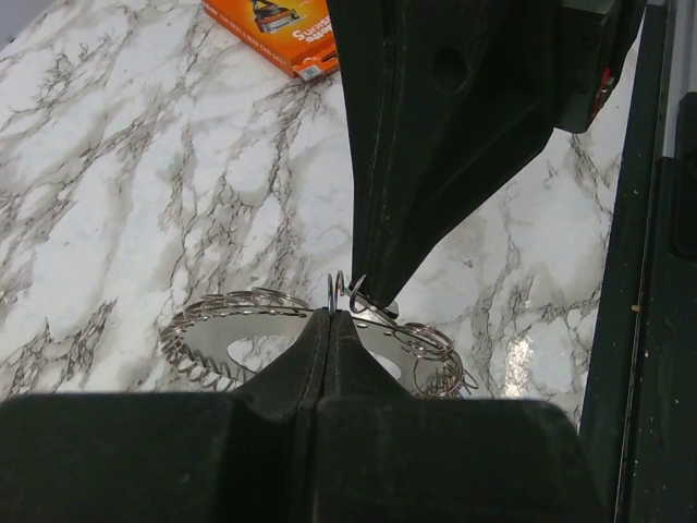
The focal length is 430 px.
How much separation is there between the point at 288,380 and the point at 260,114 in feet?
1.363

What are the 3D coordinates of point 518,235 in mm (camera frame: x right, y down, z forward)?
(148, -27, 375)

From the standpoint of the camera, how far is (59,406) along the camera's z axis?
0.110 feet

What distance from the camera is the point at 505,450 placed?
0.031 m

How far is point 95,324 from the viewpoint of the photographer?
0.350 metres

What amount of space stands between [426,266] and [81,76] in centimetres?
45.1

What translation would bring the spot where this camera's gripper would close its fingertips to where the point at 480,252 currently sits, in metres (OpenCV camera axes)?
(0.118, -0.031, 0.220)

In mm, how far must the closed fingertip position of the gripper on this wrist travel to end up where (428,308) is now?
210

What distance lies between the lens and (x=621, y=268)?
36.1cm

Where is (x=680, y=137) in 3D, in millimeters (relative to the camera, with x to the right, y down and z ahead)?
(324, -127, 415)

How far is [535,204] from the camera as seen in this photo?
38.9cm

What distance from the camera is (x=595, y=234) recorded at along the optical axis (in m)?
0.373

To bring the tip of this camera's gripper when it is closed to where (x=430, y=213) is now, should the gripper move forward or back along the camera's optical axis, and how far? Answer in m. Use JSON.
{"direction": "back", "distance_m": 0.018}

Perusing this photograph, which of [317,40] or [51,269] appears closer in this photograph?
[51,269]

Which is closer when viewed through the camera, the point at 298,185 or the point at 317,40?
the point at 298,185

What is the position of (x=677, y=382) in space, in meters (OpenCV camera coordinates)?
(0.245, 0.087, 0.316)

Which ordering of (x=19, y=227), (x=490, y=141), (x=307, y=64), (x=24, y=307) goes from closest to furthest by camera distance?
1. (x=490, y=141)
2. (x=24, y=307)
3. (x=19, y=227)
4. (x=307, y=64)

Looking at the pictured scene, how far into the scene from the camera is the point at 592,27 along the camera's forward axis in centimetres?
9.5

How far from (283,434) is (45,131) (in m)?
0.539

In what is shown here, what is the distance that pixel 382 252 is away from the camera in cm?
12.9

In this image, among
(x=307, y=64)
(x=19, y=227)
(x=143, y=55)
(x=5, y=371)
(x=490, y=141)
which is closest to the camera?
(x=490, y=141)

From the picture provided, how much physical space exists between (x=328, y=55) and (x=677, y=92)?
0.376 meters

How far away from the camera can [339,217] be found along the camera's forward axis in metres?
0.389

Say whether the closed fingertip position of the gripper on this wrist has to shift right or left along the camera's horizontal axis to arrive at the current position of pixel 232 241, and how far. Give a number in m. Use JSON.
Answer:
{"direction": "left", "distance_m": 0.100}

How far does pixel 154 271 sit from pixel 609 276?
39.0 cm

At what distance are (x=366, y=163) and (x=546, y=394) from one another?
271 mm
